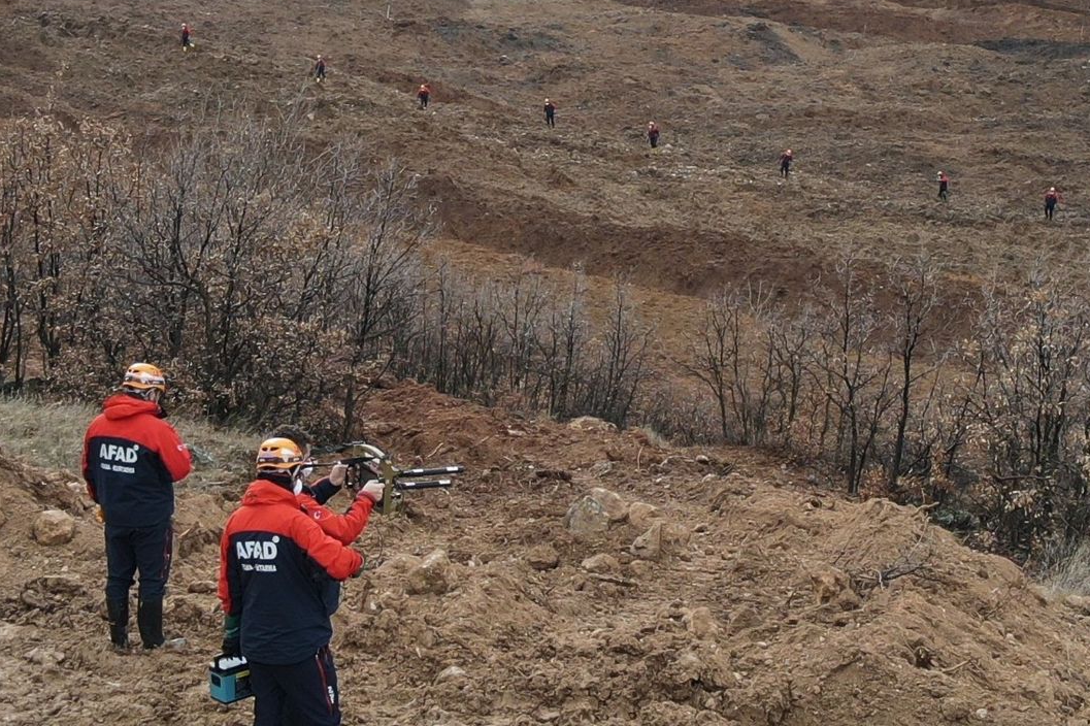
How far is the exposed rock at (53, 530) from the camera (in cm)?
789.1
